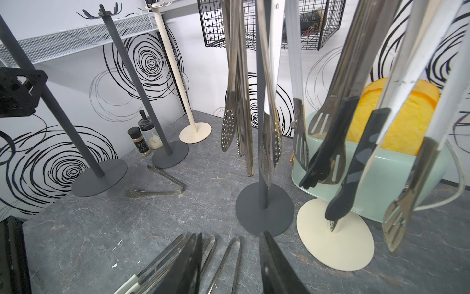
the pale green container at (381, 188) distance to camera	11 inches
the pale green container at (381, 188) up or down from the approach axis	down
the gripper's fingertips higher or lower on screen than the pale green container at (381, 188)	lower
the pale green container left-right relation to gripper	right
